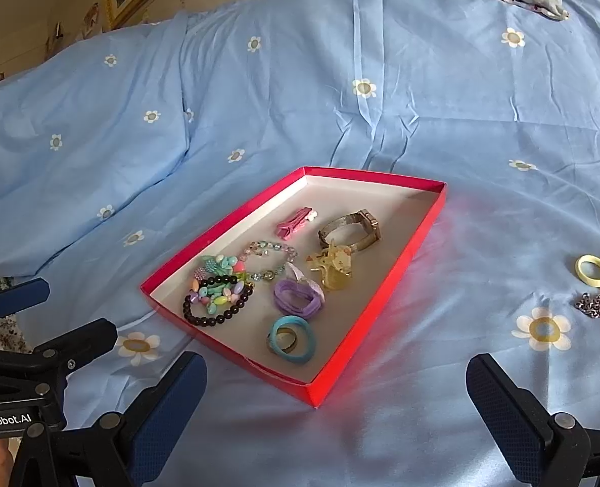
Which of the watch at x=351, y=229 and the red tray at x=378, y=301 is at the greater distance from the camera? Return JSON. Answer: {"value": "watch"}
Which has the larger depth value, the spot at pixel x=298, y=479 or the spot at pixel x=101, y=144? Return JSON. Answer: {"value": "spot at pixel x=101, y=144"}
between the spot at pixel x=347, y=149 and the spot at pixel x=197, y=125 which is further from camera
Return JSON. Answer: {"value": "spot at pixel x=197, y=125"}
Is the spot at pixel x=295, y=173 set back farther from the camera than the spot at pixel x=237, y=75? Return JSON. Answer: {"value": false}
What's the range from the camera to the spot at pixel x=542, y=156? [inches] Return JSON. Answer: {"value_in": 14.1}
